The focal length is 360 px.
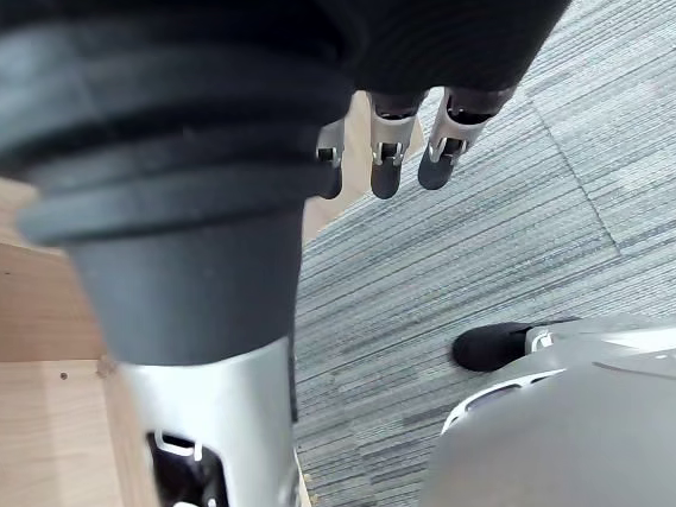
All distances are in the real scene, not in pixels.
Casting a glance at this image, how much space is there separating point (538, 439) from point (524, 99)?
2.199ft

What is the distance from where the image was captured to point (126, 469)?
644mm

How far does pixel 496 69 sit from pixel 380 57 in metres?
0.029

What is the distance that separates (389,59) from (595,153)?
2.119 feet

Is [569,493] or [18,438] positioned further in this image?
[18,438]

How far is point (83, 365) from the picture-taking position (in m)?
0.705

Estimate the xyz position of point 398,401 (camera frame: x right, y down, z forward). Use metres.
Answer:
(0.102, 0.251, 0.591)

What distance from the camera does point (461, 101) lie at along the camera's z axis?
116 millimetres

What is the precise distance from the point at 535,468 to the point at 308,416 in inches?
23.73

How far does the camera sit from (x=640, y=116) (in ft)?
1.867

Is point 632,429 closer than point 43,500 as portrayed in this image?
Yes

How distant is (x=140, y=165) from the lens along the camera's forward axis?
0.165 ft

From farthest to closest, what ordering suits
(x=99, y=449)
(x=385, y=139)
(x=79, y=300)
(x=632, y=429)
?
1. (x=99, y=449)
2. (x=79, y=300)
3. (x=385, y=139)
4. (x=632, y=429)

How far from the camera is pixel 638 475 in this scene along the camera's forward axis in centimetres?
8.4

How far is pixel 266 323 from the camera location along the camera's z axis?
2.48 inches

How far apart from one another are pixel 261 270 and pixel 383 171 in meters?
0.131

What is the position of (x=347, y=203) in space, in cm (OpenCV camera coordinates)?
(1.7, -9.3, 68.3)

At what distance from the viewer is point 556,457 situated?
0.325ft

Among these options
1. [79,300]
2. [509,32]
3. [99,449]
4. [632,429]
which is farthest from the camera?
[99,449]

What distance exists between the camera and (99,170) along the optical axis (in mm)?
50

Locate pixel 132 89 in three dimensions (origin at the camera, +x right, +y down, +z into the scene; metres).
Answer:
(-0.026, -0.021, 0.046)

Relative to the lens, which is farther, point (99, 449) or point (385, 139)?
point (99, 449)

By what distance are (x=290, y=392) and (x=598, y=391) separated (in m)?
0.106
